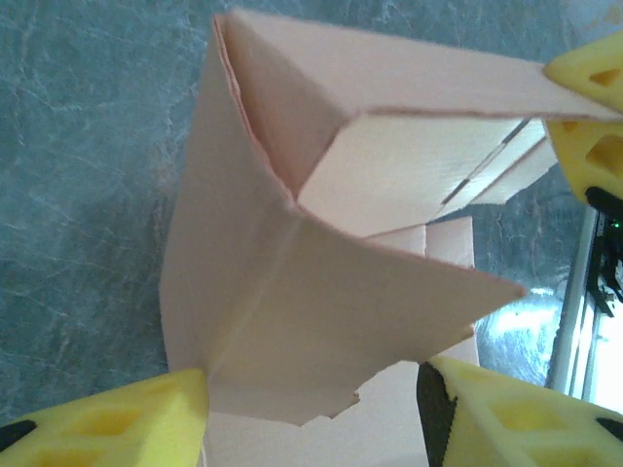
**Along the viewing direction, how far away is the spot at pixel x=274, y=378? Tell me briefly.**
The range from the camera to the spot at pixel x=274, y=378 is 9.2 centimeters.

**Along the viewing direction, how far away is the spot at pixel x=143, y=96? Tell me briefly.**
The range from the camera to the spot at pixel x=143, y=96 is 15.7 centimeters.

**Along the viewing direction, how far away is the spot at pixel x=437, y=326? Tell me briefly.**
The range from the camera to the spot at pixel x=437, y=326 is 7.3 centimeters.

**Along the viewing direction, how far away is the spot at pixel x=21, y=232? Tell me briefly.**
The range from the camera to the spot at pixel x=21, y=232 is 12.7 centimeters.

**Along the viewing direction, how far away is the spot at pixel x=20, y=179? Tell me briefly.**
The range from the camera to the spot at pixel x=20, y=179 is 12.9 centimeters.

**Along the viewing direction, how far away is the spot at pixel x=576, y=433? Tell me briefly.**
The range from the camera to the spot at pixel x=576, y=433 is 5.7 centimeters.

